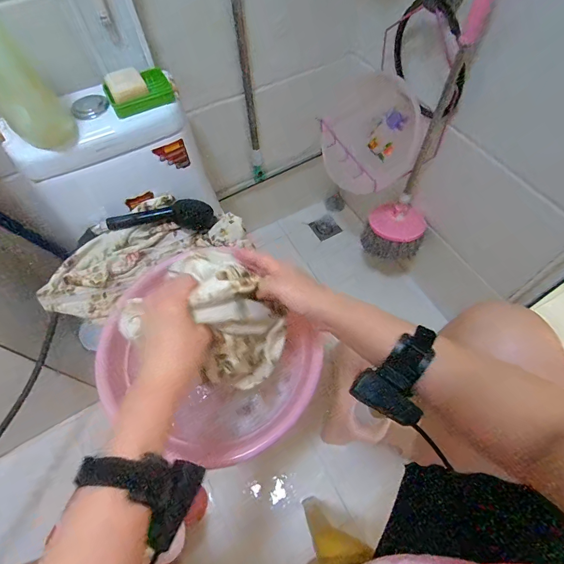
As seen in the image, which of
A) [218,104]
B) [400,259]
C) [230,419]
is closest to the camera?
[230,419]

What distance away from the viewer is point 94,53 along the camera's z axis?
2.131ft

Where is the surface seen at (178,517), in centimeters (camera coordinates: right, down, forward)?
(-9.5, 21.4, 31.3)

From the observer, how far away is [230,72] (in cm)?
87.2

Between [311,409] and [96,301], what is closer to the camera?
[96,301]

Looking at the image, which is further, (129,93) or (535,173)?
(535,173)

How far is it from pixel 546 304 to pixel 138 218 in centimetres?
90.5

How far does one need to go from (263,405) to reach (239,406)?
0.041m

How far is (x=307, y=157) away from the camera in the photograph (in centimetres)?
111.1

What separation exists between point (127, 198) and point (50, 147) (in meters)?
0.158

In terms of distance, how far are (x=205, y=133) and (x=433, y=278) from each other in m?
0.861

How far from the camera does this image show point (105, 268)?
0.691m

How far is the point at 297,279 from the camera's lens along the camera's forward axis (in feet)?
1.325

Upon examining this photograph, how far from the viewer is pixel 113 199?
2.309 ft

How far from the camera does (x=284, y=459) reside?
101.4 centimetres

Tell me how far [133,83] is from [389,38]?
633 millimetres

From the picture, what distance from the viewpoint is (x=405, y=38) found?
2.619 ft

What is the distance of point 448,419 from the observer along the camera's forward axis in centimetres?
38.0

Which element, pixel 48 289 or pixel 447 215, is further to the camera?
pixel 447 215

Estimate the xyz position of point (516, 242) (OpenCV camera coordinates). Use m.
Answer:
(0.578, -0.098, 0.844)

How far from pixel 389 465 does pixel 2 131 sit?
1.175m

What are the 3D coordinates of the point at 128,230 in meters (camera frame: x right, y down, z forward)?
(-0.334, -0.113, 0.731)

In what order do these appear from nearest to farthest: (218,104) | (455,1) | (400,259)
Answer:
(455,1) < (218,104) < (400,259)
